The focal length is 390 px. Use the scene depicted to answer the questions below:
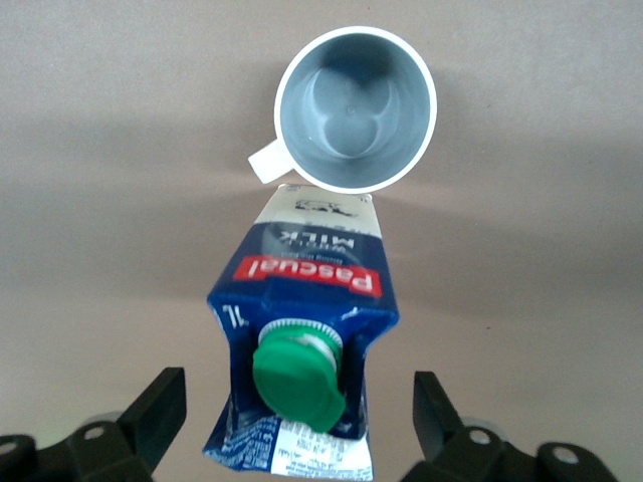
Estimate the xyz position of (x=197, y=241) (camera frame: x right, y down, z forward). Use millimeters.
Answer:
(-109, -3, 332)

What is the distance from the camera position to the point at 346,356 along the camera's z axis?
0.463 ft

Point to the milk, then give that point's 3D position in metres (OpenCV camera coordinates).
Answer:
(307,301), at (-0.006, 0.020, 0.138)

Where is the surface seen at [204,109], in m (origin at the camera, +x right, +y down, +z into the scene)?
(-0.091, -0.102, 0.293)

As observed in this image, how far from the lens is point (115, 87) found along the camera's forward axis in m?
0.290

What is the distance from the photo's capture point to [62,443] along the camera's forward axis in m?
0.106

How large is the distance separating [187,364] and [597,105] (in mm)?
409

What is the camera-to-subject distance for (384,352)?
36.3 cm

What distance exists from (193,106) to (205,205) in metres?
0.077

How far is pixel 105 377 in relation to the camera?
391mm

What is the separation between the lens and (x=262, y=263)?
6.37 inches

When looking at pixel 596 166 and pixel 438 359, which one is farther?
pixel 438 359

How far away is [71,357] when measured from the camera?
384mm

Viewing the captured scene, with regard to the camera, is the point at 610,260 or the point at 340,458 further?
the point at 610,260

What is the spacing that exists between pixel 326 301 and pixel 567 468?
0.266 feet

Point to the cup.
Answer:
(354, 108)

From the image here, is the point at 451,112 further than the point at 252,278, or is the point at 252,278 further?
the point at 451,112

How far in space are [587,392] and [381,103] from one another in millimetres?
332

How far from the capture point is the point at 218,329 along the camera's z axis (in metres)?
0.363
